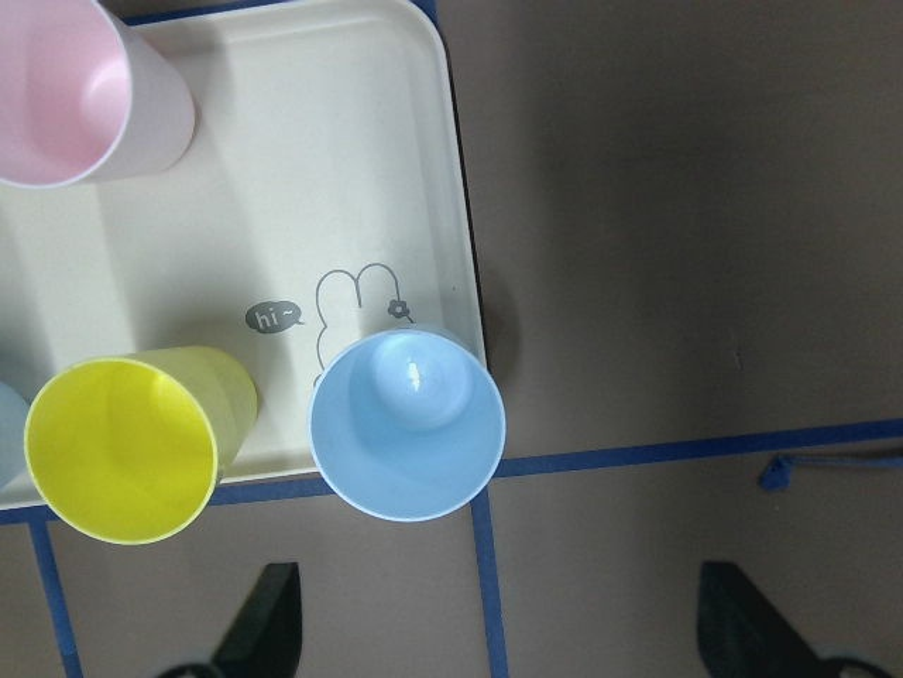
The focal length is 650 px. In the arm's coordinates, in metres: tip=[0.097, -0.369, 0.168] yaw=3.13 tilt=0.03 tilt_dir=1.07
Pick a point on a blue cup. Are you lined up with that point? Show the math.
Blue cup: pixel (405, 423)
Spot straight below the gripper: (491, 452)
Offset right in the picture ≈ -0.042 m
Offset up in the picture ≈ -0.007 m, after correcting for the viewing angle (in raw pixels, the point is above the landing spot)
Picture right, in the arm's axes = (cos(yaw), sin(yaw)) = (cos(3.13), sin(3.13)) = (-1.000, 0.012)
Picture up, in the arm's axes = (-sin(yaw), cos(yaw)) = (-0.012, -1.000)
Move = offset right × picture right + offset up × picture up = -0.042 × (-1.000, 0.012) + (-0.007) × (-0.012, -1.000) = (0.042, 0.006) m
Goal = tip + move = (0.097, -0.369) + (0.042, 0.006) = (0.139, -0.363) m
Length of the move = √(0.042² + 0.006²) = 0.042 m
Lined up (within 0.02 m)? 0.042 ≥ 0.02, so no
